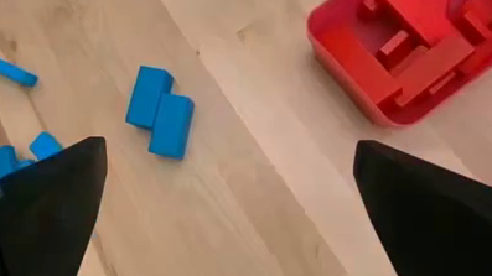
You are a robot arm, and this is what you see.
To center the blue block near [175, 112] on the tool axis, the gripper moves 34 mm left and 111 mm down.
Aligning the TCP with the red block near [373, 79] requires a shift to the right.
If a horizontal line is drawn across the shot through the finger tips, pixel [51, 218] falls below it.
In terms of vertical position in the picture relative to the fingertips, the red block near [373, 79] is further up.
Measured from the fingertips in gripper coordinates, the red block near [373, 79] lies 139 mm right, 61 mm down and 225 mm forward.
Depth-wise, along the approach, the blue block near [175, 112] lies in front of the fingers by 267 mm.
